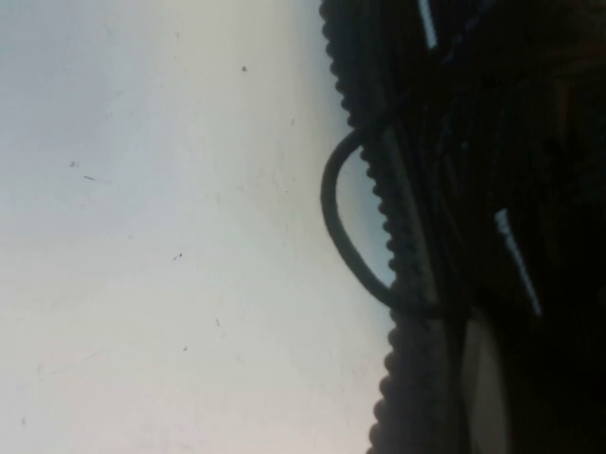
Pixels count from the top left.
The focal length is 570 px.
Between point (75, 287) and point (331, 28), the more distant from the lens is point (331, 28).
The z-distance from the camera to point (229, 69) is 37 centimeters.
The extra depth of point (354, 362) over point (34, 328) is 6 centimeters.
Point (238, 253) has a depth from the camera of 35 centimeters.
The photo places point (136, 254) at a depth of 33 centimeters.
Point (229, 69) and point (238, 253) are 12 centimeters apart.
